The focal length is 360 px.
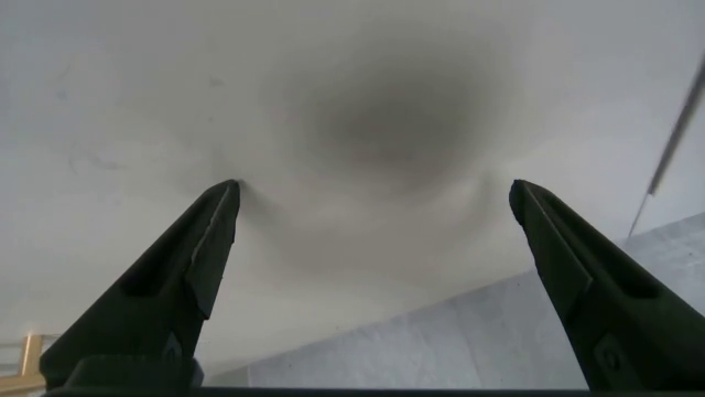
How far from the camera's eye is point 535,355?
579mm

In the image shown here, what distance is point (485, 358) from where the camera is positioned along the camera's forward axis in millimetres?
622

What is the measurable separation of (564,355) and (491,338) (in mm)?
110

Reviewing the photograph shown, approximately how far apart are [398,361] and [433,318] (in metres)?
0.117

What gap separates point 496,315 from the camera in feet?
2.059

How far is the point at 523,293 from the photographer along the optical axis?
1.994 ft

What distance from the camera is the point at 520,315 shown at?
60.6cm

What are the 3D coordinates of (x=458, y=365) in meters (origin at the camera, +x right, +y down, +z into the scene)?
(0.193, 0.300, 0.643)

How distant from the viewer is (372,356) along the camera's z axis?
2.402ft

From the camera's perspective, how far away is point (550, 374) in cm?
56.3

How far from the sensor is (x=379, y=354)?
2.387ft

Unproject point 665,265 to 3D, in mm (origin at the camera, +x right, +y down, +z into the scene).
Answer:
(452, 97, 514)

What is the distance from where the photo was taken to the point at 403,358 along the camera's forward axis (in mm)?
704

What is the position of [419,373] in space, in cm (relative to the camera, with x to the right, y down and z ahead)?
(13.0, 33.2, 68.1)
